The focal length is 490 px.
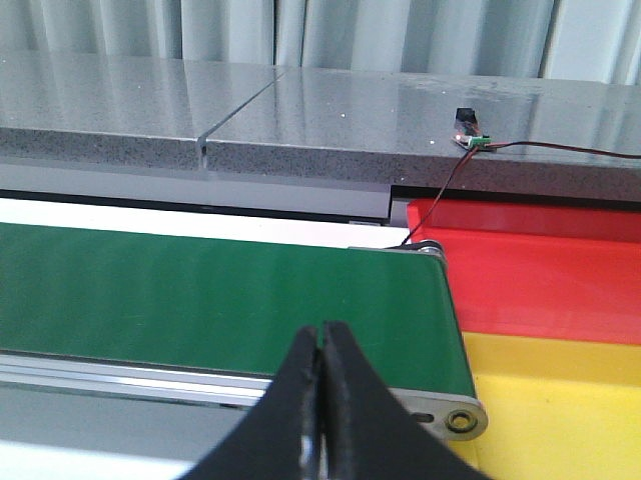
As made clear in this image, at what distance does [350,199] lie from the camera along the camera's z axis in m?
0.59

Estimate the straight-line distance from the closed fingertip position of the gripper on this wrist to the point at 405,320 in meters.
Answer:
0.21

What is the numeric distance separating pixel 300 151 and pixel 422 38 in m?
0.81

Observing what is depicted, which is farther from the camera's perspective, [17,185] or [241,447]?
[17,185]

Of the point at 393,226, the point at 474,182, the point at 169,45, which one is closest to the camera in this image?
the point at 474,182

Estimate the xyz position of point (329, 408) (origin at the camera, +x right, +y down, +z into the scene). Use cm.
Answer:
(0.2, 3.3, 9.1)

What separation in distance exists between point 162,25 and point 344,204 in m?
0.89

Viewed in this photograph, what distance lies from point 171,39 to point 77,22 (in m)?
0.28

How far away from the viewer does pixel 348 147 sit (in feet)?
1.85

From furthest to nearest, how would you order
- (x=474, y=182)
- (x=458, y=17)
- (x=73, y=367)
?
(x=458, y=17), (x=474, y=182), (x=73, y=367)

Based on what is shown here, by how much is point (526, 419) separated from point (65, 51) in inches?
54.85

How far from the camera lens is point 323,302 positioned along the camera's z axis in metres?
0.33

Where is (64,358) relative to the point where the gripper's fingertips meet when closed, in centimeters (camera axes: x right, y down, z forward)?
(-14.3, 4.0, 15.9)

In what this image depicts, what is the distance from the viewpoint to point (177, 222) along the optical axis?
1.929ft

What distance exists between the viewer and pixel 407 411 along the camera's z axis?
0.08 metres

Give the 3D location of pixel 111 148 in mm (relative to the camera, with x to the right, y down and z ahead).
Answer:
(-240, -94, 579)

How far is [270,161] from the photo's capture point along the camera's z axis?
1.865ft

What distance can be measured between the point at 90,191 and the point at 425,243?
435 millimetres

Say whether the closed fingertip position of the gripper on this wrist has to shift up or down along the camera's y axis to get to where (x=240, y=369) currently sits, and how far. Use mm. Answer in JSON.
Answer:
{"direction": "down", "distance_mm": 45}

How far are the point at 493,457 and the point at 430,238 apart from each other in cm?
29.2

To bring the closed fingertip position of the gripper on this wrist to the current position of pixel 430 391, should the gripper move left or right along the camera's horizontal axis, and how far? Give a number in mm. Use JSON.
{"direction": "right", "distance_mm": 56}

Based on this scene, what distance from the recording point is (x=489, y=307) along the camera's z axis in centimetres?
45.0

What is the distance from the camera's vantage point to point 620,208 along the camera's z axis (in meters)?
0.57

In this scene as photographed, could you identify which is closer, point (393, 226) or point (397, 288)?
point (397, 288)

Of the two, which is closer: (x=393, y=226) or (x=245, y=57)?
(x=393, y=226)

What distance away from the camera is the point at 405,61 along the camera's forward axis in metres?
1.24

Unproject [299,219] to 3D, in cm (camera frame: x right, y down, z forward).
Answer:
(-2.2, -1.1, 61.9)
